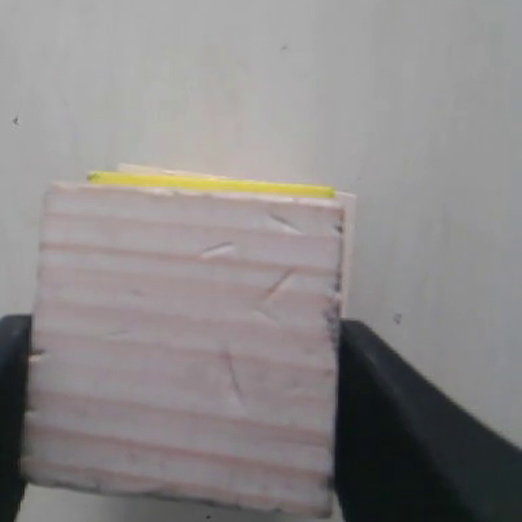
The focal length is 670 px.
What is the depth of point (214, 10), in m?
0.31
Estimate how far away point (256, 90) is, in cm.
30.6
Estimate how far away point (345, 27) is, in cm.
30.8
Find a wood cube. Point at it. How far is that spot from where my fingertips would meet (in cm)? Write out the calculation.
Where the fingertips would meet: at (190, 367), depth ~ 12.0 cm
Wood cube: at (186, 361), depth ~ 11.0 cm
Forward = object depth - fingertip depth = 11.0 - 12.0 = -1.0 cm
Right of the fingertips ~ -0.1 cm
Down from the fingertips ~ -0.4 cm
Distance = sqrt(forward**2 + right**2 + down**2) = sqrt((-1.0)**2 + (-0.1)**2 + (-0.4)**2) = 1.1 cm
